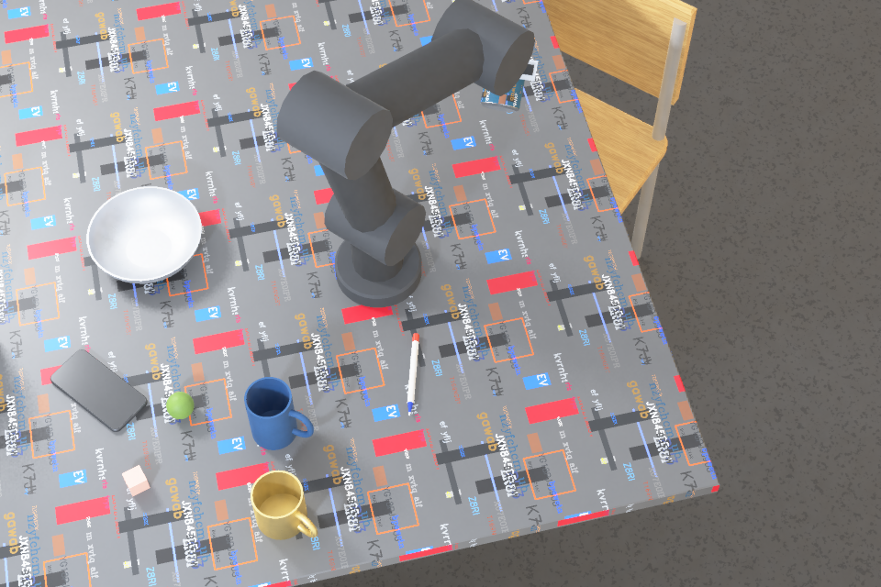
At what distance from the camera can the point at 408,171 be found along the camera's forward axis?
2.57m

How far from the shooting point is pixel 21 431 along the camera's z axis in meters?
2.31

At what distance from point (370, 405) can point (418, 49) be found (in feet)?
1.85

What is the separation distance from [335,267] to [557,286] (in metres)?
0.36

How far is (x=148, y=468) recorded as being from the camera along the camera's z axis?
2.27m

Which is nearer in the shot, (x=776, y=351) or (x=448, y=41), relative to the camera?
(x=448, y=41)

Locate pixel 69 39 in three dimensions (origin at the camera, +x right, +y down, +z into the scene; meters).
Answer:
(-0.680, -0.465, 2.734)

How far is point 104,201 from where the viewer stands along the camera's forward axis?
2541 millimetres

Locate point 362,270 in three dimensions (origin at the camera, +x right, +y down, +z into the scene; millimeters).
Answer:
(-126, -38, 2395)

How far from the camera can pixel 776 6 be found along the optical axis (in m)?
4.00

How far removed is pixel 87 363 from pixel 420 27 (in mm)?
885

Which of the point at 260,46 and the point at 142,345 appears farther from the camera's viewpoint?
the point at 260,46

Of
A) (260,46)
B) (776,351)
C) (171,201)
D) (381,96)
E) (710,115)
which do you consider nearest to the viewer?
(381,96)

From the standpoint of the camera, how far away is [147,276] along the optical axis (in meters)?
2.45

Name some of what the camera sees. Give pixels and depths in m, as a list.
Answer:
- pen [413, 371]: 2.352 m
- bowl [144, 235]: 2.499 m

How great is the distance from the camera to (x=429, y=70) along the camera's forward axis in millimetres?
2112

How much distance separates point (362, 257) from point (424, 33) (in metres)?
0.57

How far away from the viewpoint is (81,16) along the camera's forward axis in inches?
108.80
